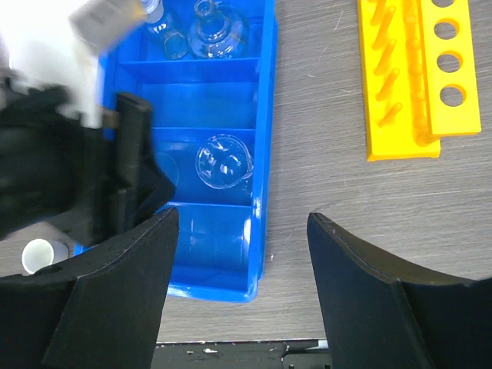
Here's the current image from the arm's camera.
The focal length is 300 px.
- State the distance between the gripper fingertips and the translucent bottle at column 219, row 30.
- 11 in
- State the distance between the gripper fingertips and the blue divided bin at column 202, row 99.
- 11 in
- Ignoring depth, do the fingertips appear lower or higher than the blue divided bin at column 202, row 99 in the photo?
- lower
